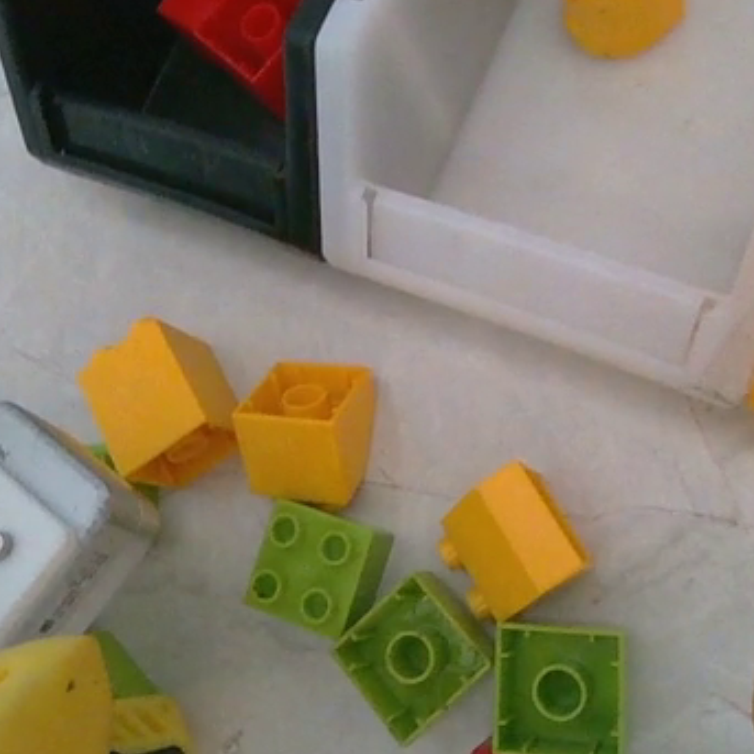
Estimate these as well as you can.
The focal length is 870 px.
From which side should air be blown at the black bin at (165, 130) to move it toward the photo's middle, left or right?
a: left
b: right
a

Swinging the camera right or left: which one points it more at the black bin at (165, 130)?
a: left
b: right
a

